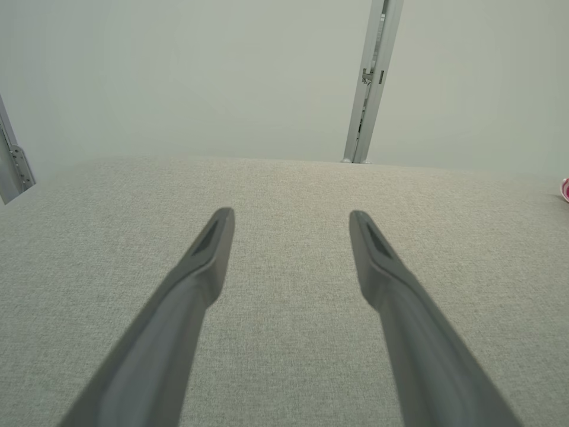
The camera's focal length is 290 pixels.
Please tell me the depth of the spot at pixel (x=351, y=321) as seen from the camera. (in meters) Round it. 0.24m
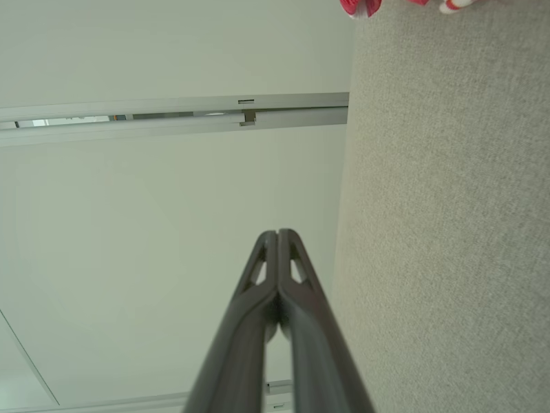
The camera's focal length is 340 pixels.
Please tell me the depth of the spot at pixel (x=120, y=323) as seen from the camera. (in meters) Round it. 0.99m
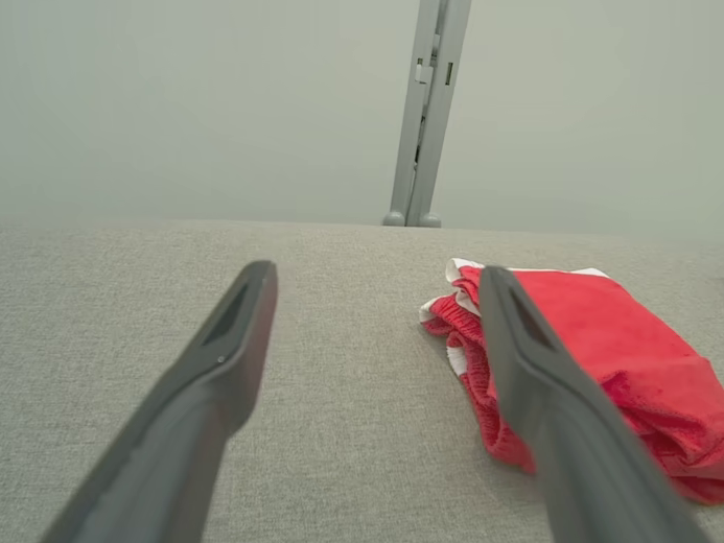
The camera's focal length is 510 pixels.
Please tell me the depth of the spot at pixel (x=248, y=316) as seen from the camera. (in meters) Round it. 0.09m
